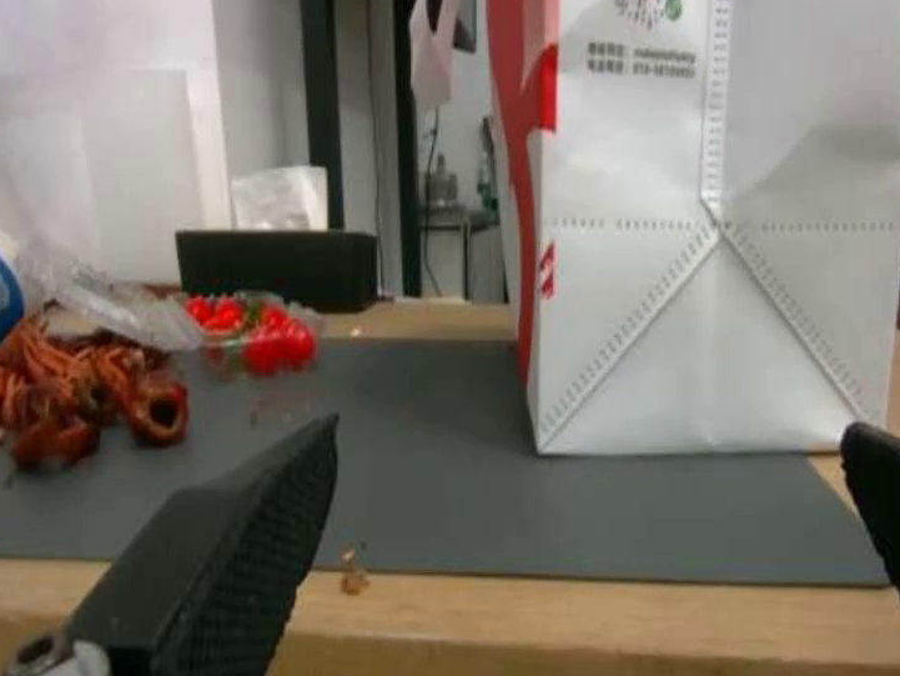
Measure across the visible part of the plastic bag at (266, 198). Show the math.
Physical span ≈ 12.5 cm
Endpoints: (232, 198), (326, 198)
Apparent span = 326 - 232 = 94 px
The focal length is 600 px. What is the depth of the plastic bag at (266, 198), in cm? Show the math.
Depth = focal length * physical span / apparent span = 600 * 12.5 / 94 = 79.8 cm
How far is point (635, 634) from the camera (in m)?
0.20
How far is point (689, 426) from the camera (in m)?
0.34
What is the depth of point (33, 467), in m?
0.33
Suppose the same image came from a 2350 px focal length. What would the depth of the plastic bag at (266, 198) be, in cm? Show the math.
Depth = focal length * physical span / apparent span = 2350 * 12.5 / 94 = 312.5 cm
